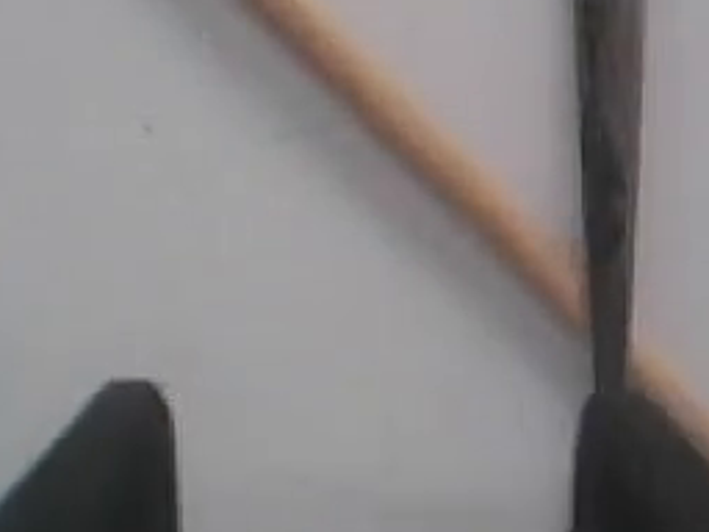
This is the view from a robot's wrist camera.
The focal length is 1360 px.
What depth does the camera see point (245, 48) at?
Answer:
19.5 cm
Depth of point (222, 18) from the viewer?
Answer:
19.4 cm
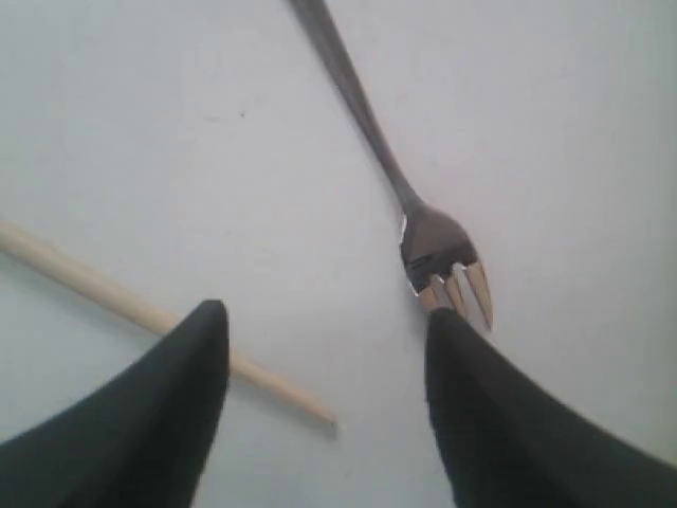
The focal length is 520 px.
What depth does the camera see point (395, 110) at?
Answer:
17.5 cm
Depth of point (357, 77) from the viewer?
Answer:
16.7 cm
